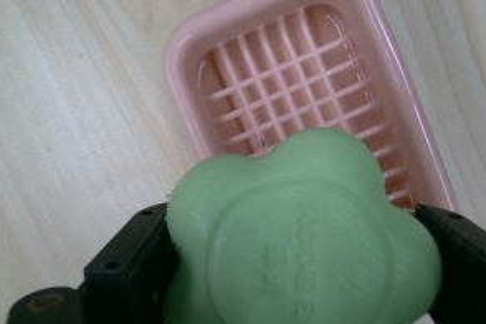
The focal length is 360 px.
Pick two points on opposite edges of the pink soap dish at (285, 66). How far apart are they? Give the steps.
True size: about 9.0 cm
Opposite edges: (177, 104), (419, 104)
Size in pixels = 419 - 177 = 242 px
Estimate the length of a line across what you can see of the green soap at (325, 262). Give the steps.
True size: about 5.4 cm
Opposite edges: (181, 262), (438, 262)
Size in pixels = 438 - 181 = 257 px
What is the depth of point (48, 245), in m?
0.170
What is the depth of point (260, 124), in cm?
15.4
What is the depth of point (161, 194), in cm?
16.8
